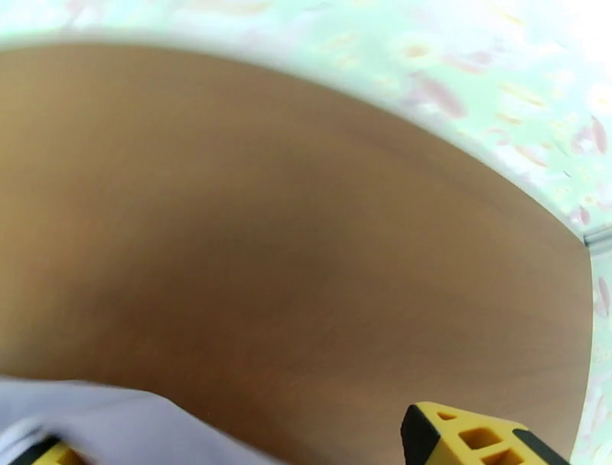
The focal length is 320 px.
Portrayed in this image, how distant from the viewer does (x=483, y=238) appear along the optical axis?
0.714 feet

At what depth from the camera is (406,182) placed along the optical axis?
0.660 feet

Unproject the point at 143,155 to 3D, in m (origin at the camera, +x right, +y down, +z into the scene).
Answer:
(-0.080, -0.052, 0.150)

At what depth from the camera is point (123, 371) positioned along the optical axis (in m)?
0.13

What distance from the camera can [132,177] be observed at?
0.15 m

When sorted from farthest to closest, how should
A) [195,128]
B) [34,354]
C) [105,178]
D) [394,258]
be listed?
[394,258]
[195,128]
[105,178]
[34,354]

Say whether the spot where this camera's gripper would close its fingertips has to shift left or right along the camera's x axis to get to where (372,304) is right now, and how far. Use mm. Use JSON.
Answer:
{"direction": "right", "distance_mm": 40}

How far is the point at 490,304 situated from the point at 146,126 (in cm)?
25.8

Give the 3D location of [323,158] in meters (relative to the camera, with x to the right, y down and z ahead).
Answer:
(0.016, -0.056, 0.184)

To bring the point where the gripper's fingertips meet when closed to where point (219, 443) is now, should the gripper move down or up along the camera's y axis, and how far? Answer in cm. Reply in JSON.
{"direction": "down", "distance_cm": 4.0}

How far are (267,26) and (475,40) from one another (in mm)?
157

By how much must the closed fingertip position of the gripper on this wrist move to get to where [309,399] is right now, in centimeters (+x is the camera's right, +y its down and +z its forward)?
(0.5, 2.4, 6.1)

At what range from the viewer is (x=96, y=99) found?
14.6 centimetres

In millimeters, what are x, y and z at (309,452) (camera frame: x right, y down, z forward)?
(7, 102, 144)

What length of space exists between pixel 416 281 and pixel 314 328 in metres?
0.07

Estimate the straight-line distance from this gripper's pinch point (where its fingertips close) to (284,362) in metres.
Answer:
0.06

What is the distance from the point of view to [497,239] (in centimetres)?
22.4

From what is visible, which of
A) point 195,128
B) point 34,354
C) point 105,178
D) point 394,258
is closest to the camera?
point 34,354

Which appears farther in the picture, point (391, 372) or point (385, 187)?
point (385, 187)

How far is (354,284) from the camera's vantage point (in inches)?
6.79

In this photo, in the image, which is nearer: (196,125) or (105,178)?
(105,178)

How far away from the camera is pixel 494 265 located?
0.709 feet

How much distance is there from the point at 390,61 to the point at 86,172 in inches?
8.89

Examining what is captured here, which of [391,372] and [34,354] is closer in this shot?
[34,354]

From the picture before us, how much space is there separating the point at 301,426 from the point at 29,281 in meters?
0.16

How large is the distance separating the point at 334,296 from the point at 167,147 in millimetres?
119

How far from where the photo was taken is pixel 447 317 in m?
0.19
